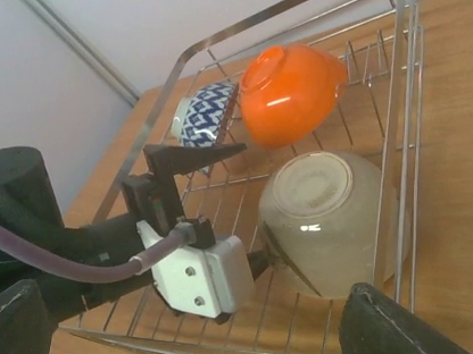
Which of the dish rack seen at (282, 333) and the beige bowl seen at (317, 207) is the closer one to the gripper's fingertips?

beige bowl

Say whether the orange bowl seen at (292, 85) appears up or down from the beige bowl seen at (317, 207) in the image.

up

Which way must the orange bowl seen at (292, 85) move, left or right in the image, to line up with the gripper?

left

